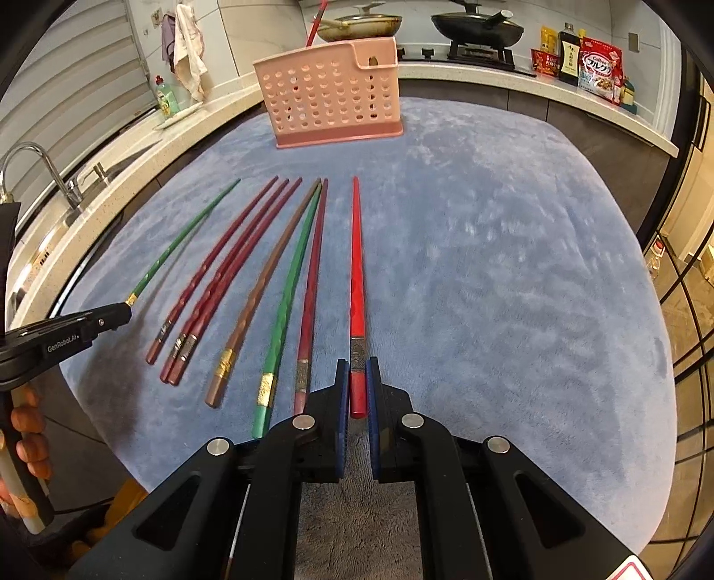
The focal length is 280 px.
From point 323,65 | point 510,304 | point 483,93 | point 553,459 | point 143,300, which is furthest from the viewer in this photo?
point 483,93

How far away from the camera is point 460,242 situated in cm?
20.0

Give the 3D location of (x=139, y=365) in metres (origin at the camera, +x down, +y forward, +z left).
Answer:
(0.054, 0.171, 0.181)

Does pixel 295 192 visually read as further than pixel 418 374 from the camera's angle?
Yes

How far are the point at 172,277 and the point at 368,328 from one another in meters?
0.197

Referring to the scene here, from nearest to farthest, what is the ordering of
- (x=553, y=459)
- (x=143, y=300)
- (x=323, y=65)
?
(x=553, y=459)
(x=143, y=300)
(x=323, y=65)

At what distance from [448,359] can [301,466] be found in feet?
0.358

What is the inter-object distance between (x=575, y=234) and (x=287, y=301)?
25.6cm

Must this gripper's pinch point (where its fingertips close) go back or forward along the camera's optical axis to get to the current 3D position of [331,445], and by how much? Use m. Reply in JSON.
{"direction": "back", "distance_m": 0.057}

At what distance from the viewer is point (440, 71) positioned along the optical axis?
51.1cm

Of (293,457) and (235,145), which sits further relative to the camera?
(235,145)

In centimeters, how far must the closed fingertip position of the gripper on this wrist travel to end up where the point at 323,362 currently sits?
3.7

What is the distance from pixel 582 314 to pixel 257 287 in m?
0.239

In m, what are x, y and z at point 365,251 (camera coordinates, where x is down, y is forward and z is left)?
(-0.036, 0.207, -0.005)

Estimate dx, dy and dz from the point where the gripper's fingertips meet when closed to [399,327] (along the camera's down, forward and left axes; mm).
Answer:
(-20, 38, -24)

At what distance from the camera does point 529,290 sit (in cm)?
16.8

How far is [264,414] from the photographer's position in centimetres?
14.0

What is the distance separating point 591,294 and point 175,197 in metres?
0.511

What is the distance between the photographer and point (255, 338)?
0.175 meters

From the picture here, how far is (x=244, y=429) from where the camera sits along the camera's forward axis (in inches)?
5.47

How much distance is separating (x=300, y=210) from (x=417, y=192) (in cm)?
11.0

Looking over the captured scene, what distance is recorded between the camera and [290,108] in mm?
307

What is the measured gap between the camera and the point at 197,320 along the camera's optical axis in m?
0.186

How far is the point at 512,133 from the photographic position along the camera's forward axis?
0.326 metres

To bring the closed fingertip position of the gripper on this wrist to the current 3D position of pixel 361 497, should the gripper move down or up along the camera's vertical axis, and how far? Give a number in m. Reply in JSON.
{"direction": "down", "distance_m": 0.062}

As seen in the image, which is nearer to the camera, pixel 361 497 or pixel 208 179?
pixel 361 497

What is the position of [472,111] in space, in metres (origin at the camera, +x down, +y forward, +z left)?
(-0.347, 0.392, -0.209)
